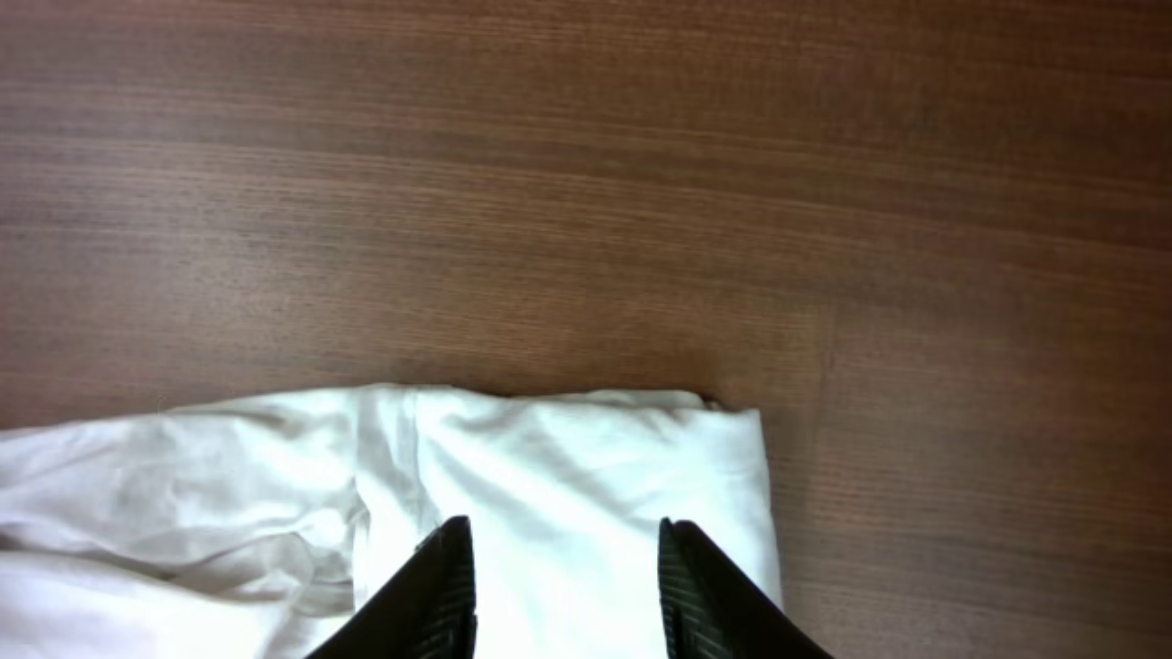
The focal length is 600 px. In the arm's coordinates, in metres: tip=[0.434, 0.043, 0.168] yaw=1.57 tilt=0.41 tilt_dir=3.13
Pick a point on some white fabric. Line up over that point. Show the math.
White fabric: at (213, 522)
Spot straight below the gripper: (580, 396)
Error right in the image: about -0.174 m
Error up in the image: about -0.062 m
Image right, in the arm's axes = (cos(yaw), sin(yaw)) = (cos(1.57), sin(1.57)) = (0.001, 1.000)
Image up, in the arm's axes = (-sin(yaw), cos(yaw)) = (-1.000, 0.001)
Move = error right * image right + error up * image up = -0.174 * (0.001, 1.000) + (-0.062) * (-1.000, 0.001) = (0.062, -0.174) m
Target = tip + move = (0.434, 0.043) + (0.062, -0.174) = (0.496, -0.131) m
Length of the move = sqrt(0.062^2 + (-0.174)^2) = 0.185 m
Already lined up (within 0.02 m)? 0.185 >= 0.02, so no
